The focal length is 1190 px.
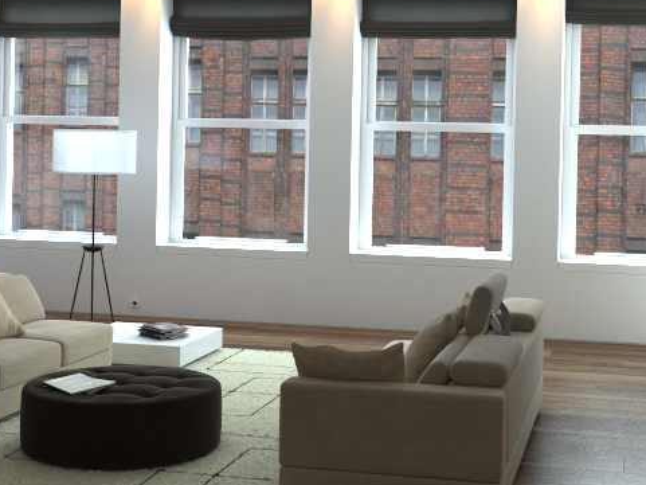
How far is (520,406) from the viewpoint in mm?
6040

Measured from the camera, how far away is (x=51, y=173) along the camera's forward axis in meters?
11.7

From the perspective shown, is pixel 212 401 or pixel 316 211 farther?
pixel 316 211

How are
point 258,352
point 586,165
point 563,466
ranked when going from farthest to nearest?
point 586,165 > point 258,352 > point 563,466

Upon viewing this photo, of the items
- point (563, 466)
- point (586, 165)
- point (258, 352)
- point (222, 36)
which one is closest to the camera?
point (563, 466)

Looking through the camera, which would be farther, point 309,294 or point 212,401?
point 309,294

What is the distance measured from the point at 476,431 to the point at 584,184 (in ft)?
18.5

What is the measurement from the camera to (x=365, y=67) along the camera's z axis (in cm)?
1084

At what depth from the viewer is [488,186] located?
1065 cm

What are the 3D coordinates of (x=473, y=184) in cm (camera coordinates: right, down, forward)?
(136, -52, 1068)

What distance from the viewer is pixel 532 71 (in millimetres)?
10142

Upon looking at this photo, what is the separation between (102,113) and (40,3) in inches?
48.6

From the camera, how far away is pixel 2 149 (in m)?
11.8

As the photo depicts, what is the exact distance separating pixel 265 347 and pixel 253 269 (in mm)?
1350

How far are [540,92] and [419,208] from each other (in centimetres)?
156

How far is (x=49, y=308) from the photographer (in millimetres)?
11454

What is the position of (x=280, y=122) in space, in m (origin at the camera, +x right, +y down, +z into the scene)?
(-0.40, -1.12, 11.08)

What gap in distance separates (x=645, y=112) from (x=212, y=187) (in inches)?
159

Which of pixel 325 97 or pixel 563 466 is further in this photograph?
pixel 325 97

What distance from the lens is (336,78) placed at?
34.7 feet

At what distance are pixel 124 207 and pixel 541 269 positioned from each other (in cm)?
389

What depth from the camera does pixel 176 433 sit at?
6.12 m

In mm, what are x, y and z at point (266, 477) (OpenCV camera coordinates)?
(-272, 1140, 5928)
